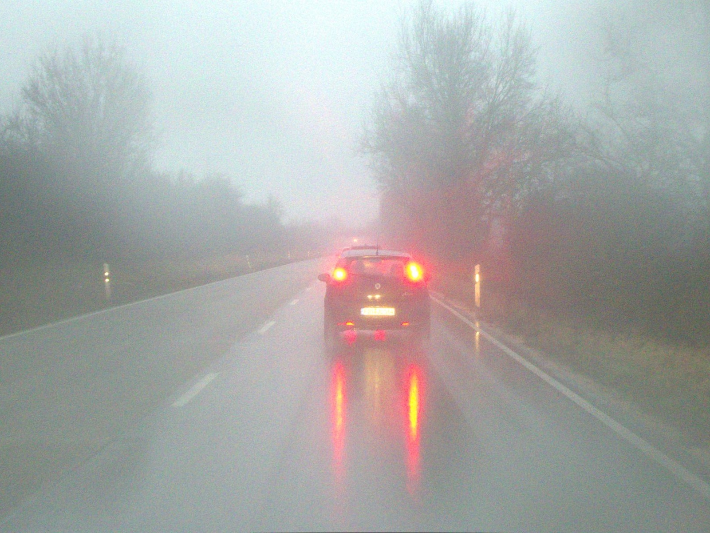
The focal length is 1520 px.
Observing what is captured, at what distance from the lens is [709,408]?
47.2 ft

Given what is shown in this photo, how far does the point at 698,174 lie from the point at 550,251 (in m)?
17.2

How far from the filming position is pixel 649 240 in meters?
36.6

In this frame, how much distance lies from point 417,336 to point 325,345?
54.3 inches

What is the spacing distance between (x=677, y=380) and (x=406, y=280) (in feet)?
22.5

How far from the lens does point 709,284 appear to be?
27497mm

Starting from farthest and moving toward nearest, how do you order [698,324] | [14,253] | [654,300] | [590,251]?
1. [14,253]
2. [590,251]
3. [654,300]
4. [698,324]

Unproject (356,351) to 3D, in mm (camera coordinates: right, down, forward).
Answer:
(30, 1255, 22724)

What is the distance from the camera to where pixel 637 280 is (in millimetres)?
33039

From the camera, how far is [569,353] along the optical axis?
21.4 meters

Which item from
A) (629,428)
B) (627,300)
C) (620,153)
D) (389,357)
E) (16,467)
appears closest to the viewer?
(16,467)

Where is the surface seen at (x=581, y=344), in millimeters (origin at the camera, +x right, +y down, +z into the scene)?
(3443, 1167, 23039)

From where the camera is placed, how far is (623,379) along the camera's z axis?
1706cm

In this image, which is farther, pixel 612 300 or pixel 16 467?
pixel 612 300

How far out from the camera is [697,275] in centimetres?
2835

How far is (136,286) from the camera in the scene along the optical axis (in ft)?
125

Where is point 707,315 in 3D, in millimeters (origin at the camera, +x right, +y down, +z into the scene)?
(6330, 874, 27246)

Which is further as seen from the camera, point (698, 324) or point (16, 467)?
point (698, 324)

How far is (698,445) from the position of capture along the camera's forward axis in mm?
11738

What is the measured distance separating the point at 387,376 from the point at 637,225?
50.5ft

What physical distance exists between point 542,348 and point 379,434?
2745mm

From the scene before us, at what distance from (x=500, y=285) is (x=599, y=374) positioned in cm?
2002

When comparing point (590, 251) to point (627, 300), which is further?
point (590, 251)
